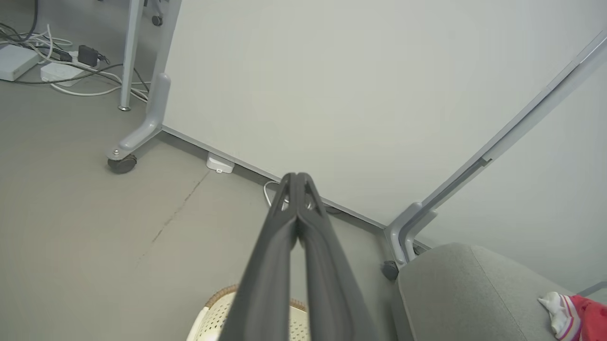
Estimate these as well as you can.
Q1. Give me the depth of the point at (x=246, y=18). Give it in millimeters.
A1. around 583mm

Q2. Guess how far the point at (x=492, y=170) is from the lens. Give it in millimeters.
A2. around 783mm

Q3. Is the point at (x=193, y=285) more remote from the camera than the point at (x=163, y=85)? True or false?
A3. false

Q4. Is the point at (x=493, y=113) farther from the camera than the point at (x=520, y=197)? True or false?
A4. false

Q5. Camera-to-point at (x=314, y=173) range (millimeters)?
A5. around 816mm

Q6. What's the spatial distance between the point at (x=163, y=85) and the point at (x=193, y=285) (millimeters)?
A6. around 561mm

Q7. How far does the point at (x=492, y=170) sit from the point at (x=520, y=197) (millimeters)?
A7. around 196mm

